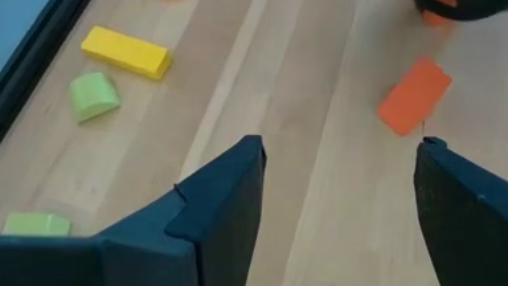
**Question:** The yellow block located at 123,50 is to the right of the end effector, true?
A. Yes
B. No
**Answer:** B

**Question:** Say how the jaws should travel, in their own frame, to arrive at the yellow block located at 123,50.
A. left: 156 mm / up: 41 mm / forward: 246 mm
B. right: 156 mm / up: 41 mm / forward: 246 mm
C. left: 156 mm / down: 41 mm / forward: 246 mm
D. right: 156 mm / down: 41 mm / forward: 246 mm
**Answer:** C

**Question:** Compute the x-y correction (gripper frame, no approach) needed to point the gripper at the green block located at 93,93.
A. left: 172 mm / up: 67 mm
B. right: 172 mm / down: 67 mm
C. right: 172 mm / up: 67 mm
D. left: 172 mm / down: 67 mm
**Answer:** D

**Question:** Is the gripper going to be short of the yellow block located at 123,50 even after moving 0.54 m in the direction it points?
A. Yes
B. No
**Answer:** B

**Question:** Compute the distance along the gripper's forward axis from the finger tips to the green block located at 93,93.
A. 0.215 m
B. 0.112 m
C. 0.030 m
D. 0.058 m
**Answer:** A

